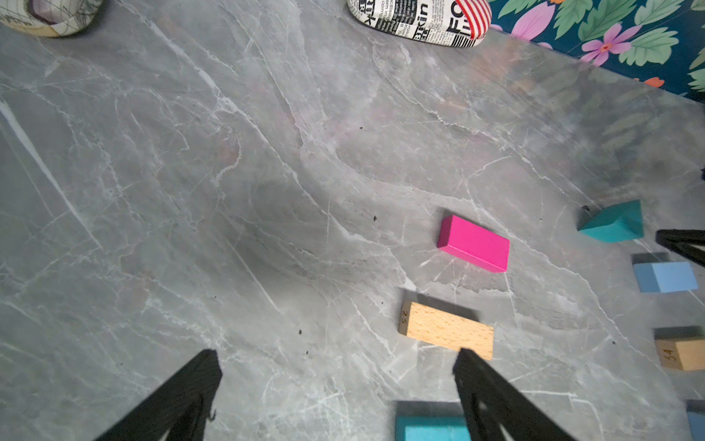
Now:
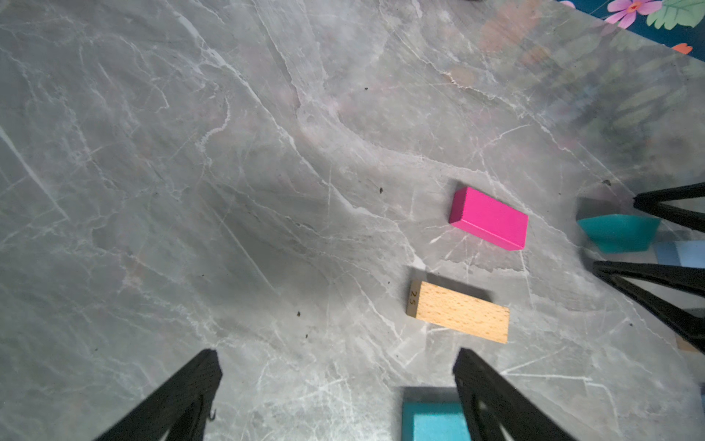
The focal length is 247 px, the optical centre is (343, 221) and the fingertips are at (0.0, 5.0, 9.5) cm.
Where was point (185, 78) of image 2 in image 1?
[203, 123]
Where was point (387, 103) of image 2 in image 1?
[380, 140]
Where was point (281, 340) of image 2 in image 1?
[284, 356]
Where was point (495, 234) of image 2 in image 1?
[478, 258]
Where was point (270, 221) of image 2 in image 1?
[275, 248]
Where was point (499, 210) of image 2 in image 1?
[483, 235]
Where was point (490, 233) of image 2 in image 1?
[474, 257]
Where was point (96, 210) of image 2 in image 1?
[124, 239]
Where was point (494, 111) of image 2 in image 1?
[478, 144]
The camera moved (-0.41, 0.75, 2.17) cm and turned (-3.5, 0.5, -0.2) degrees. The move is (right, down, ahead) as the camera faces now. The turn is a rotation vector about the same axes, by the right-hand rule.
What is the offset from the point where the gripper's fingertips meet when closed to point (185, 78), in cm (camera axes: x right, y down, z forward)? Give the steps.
Same point in image 1: (203, 123)
Lens distortion: small
With the camera's turn undone = (203, 123) rotated by (3.5, -0.5, 0.2) degrees = (197, 104)
Shift in y = 104 - 78 = 26 px
Pixels from centre = 104 - 221 = -117 px
Depth = (focal length * move down - pixels from centre * move ahead) / shift = (247 * 0.75 - (-117) * 2.17) / 26 = (185.25 - (-253.89)) / 26 = 439.14 / 26 = 16.9 cm
Right of the camera ~ -10.9 cm
Down from the camera ~ -9.2 cm
Offset = (right, down, depth) - fingertips = (-10.9, -9.2, 16.9) - (0.0, 5.0, 9.5) = (-10.9, -14.2, 7.4) cm
Between the fingers? no
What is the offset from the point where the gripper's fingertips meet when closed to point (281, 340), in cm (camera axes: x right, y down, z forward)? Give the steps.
Same point in image 1: (284, 356)
Lens distortion: small
With the camera's turn undone = (284, 356) rotated by (3.5, -0.5, 0.2) degrees = (283, 337)
Shift in y = 337 - 340 = -3 px, too small to triangulate
Estimated depth ~ 15.9 cm
Right of the camera ~ -4.0 cm
Down from the camera ~ 7.2 cm
Offset = (right, down, depth) - fingertips = (-4.0, 7.2, 15.9) - (0.0, 5.0, 9.5) = (-4.0, 2.2, 6.4) cm
Between the fingers? no
